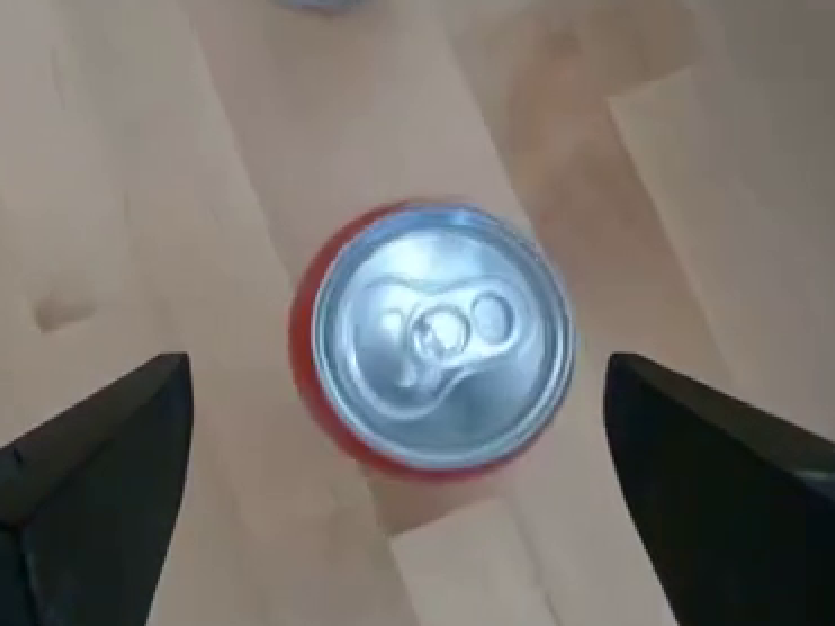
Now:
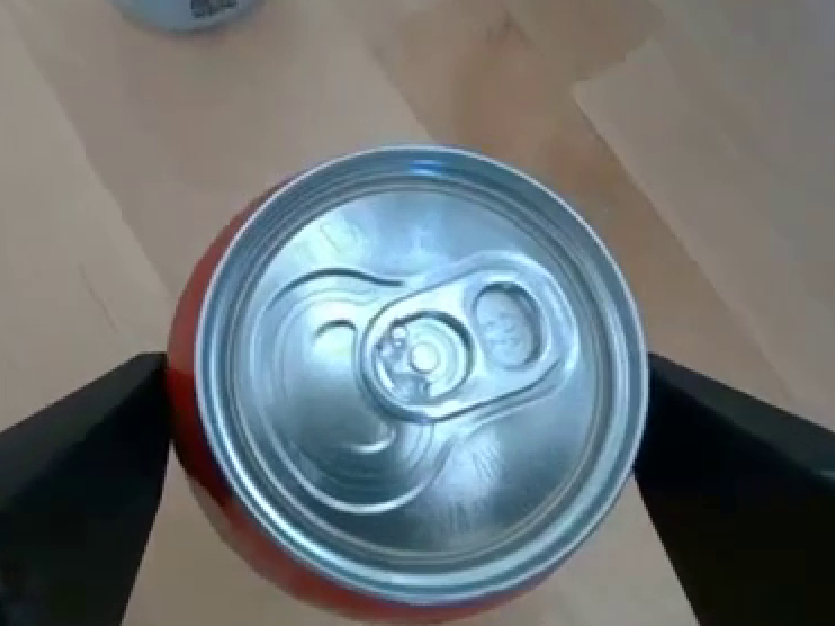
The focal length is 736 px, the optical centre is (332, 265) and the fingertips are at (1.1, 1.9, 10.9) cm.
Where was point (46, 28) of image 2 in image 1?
out of view
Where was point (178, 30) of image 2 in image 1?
[303, 5]
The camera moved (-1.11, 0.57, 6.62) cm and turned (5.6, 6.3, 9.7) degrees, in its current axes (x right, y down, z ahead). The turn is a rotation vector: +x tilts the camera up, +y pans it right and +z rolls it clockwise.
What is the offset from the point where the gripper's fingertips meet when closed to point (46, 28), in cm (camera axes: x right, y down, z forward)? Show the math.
Match in image 1: out of view, so can't triangulate
Depth by eye ≈ 22.8 cm
Right of the camera ≈ -9.0 cm
Down from the camera ≈ -7.4 cm
From the fingertips = (right, down, depth) - fingertips = (-9.0, -7.4, 22.8) - (1.1, 1.9, 10.9) = (-10.1, -9.3, 11.9) cm
Would the fingertips close on that exact spot? no
